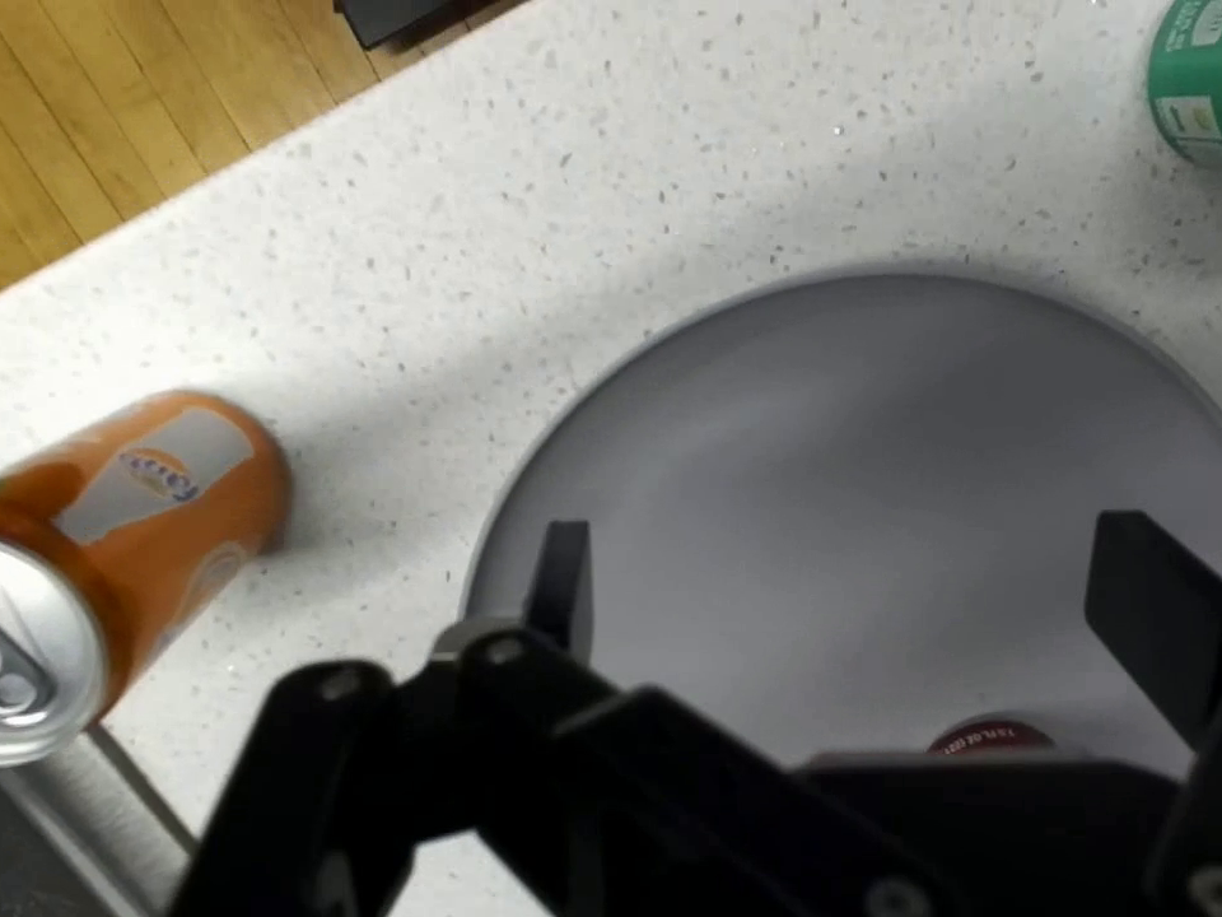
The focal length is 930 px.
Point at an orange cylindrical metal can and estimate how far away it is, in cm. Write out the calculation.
Pixel: (117, 534)
Endpoints: (12, 466), (123, 693)
Apparent size = sqrt((123 - 12)**2 + (693 - 466)**2) = 253 px
True size ~ 5.7 cm
Depth = focal length * true size / apparent size = 930 * 5.7 / 253 = 21.0 cm
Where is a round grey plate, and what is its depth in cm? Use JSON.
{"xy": [861, 419], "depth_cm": 28.4}
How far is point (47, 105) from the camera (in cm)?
105.2
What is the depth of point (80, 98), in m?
1.050
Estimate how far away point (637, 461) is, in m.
0.285
